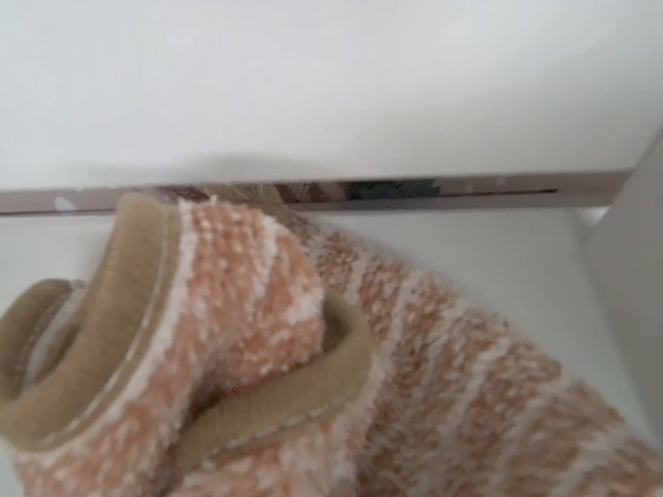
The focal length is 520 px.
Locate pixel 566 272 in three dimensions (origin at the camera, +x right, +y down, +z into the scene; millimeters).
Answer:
(58, 6, 148)

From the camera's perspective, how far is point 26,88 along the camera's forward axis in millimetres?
94

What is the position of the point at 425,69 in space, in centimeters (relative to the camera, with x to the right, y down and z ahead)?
(1.6, -3.1, 10.5)

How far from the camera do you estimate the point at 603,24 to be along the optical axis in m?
0.103

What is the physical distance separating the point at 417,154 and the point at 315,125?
0.97 inches

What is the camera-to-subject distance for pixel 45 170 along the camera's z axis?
109mm

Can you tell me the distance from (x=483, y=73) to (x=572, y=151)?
1.30 inches

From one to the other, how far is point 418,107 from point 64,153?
75 millimetres

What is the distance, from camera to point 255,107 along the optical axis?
0.106 m

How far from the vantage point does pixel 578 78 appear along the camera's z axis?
4.38 inches

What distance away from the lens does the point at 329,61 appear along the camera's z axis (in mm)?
100

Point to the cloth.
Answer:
(347, 425)

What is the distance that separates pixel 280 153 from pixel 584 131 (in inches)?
2.51

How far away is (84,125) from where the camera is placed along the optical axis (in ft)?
0.336

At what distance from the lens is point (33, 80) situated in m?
0.093
